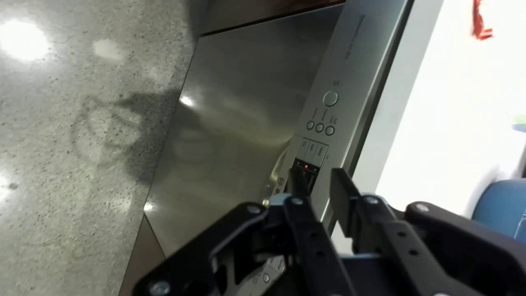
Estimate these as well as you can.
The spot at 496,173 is 0.0 centimeters above the counter.
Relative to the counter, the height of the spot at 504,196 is 2.7 centimeters.
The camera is 19.4 centimeters above the counter.
